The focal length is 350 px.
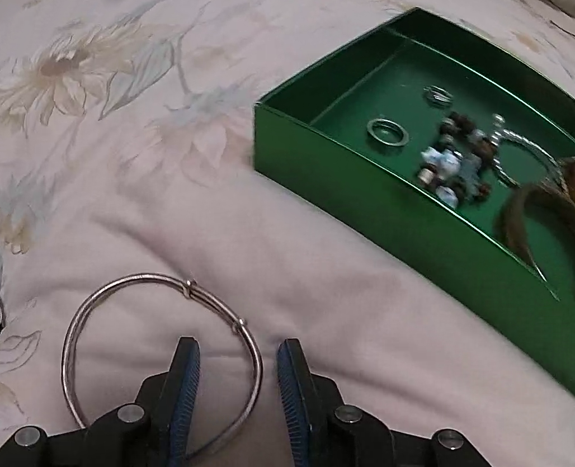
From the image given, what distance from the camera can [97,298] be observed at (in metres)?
0.105

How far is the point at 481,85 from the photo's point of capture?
22.3 cm

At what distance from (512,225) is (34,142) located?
0.239 m

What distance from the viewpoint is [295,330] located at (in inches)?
4.14

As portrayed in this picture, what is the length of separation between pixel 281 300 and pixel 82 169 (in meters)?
0.107

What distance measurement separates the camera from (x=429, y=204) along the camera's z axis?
102 mm

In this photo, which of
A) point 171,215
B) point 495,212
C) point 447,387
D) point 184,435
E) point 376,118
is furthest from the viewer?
point 376,118

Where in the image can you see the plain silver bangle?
(163,353)

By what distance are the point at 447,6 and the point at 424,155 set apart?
375mm

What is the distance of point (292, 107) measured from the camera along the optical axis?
5.57 inches

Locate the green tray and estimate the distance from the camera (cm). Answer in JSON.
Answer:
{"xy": [426, 213], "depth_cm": 10.5}

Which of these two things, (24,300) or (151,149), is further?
(151,149)

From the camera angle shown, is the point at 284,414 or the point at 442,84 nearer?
the point at 284,414

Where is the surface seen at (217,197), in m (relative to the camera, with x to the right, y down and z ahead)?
(-0.027, -0.014, 0.131)

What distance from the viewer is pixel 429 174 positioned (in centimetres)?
13.9

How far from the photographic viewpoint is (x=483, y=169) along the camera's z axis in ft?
0.518

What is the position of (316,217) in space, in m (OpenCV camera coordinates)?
(0.011, -0.006, 0.128)

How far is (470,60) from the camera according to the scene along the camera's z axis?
23.0 cm

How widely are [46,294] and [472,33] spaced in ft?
1.060
